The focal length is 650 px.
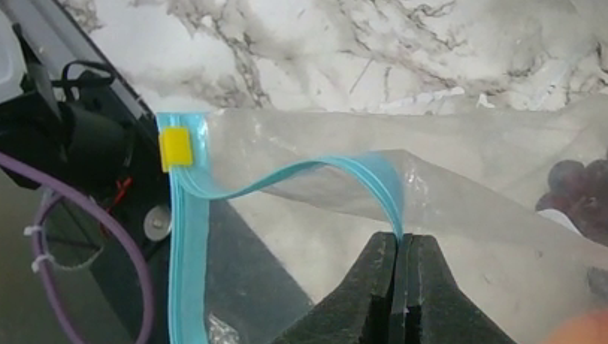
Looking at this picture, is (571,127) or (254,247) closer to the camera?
(571,127)

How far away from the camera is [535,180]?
1.173 feet

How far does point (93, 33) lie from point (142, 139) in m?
0.151

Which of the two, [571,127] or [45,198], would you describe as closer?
[571,127]

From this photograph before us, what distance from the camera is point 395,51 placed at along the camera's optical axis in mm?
452

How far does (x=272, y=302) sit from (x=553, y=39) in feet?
0.843

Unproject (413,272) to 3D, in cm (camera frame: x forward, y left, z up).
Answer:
(11.3, -1.9, -1.8)

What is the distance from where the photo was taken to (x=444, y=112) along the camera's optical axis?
16.43 inches

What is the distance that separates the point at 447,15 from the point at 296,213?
0.174 meters

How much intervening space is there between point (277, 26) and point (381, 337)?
1.505ft

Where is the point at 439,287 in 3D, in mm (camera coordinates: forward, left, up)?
(105, -22, -19)

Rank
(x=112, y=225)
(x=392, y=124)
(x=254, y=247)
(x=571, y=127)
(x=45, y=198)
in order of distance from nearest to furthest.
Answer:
1. (x=571, y=127)
2. (x=392, y=124)
3. (x=254, y=247)
4. (x=112, y=225)
5. (x=45, y=198)

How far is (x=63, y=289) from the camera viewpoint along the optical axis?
1.937 ft

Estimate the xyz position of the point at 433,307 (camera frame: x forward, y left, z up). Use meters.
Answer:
(0.095, -0.019, -0.020)

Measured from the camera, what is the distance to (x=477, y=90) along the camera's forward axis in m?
0.408

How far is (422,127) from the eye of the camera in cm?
41.9

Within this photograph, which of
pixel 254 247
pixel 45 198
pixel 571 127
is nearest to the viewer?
pixel 571 127

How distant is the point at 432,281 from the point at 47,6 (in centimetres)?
69.1

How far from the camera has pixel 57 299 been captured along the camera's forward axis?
1.918ft

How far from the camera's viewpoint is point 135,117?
23.30 inches

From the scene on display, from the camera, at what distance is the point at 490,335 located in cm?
8.4

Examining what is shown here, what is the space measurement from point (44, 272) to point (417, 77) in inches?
14.45
